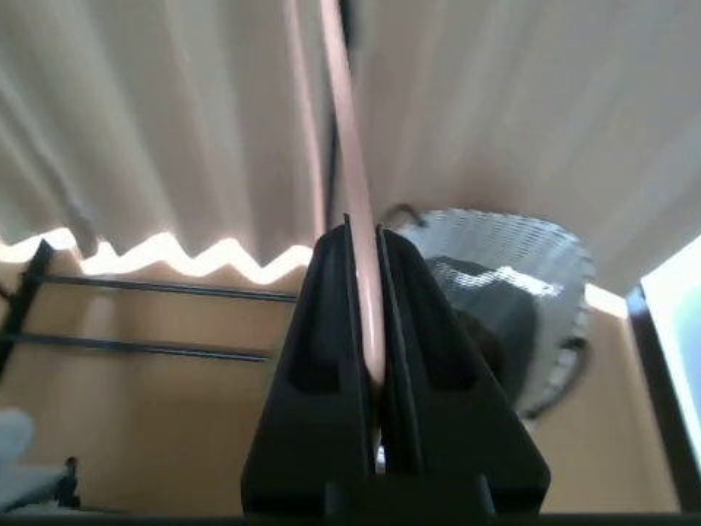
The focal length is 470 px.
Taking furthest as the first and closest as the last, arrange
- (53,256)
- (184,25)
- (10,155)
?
(53,256), (10,155), (184,25)

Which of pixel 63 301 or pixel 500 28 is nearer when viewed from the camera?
pixel 500 28

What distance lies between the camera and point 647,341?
3.816ft

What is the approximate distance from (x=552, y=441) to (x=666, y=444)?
249 mm

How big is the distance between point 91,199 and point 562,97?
973 millimetres

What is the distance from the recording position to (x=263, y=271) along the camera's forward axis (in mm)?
1198

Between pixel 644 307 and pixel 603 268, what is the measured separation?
0.130 m

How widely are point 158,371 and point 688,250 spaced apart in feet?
3.923

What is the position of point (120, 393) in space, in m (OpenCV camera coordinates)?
(-0.509, 0.289, 1.028)

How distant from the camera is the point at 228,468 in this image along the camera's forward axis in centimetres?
97.7

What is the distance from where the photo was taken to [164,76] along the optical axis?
2.523 ft

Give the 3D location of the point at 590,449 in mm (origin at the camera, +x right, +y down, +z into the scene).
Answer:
(543, 423, 1102)

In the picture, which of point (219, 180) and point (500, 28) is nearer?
point (500, 28)

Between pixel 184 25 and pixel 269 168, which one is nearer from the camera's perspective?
pixel 184 25

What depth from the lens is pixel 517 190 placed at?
39.55 inches

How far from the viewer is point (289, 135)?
2.973 ft

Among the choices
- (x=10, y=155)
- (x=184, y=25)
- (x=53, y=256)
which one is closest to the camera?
(x=184, y=25)

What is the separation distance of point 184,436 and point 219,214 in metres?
0.501

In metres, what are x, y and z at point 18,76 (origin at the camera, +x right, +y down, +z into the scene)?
(-0.545, -0.306, 0.752)

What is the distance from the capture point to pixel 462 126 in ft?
2.905

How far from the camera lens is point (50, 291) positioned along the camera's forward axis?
111.3 cm

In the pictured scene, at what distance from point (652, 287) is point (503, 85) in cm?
68.8

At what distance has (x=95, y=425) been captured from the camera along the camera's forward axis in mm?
992
